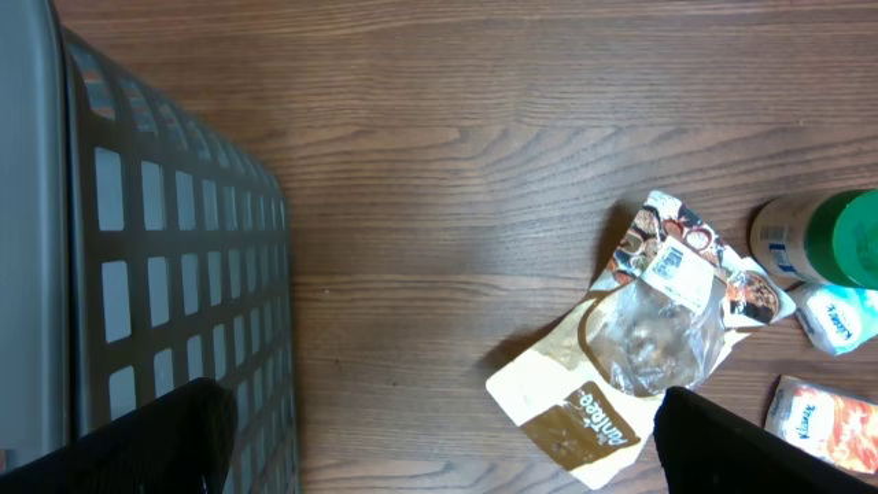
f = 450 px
**Question:** Would moving the gripper right in the camera's view bring it closer to the green-lidded jar?
**Answer:** Yes

**Question:** If the robot turns its camera a little to the left, does the green-lidded jar move toward the middle of the view?
**Answer:** No

